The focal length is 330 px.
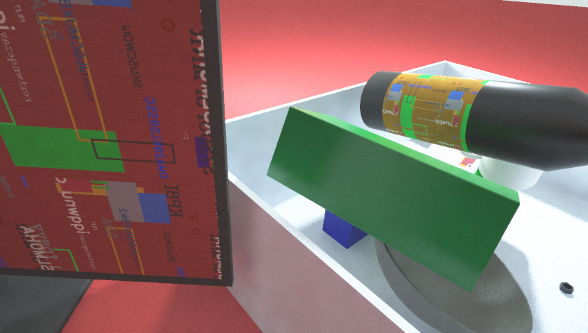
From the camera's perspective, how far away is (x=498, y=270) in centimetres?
37.5

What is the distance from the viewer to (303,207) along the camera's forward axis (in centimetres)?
53.4

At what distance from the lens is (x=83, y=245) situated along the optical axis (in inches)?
11.43

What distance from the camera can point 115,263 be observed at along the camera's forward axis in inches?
11.90

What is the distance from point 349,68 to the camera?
121.6 centimetres

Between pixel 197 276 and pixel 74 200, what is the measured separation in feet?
0.398

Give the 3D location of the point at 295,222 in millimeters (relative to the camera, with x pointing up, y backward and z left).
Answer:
(-84, -503, -3)

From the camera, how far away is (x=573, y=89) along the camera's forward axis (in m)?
0.326

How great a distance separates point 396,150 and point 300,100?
22.7cm

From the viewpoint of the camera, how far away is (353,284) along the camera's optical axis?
21.2cm

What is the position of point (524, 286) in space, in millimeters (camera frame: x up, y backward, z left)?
(-154, -429, -297)

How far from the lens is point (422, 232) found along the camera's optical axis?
25.3 cm

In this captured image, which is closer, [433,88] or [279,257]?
[279,257]

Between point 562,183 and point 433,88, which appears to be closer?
point 433,88

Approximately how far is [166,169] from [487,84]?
0.350 meters

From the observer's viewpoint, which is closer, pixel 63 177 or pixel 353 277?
pixel 353 277

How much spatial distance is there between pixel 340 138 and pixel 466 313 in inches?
9.33
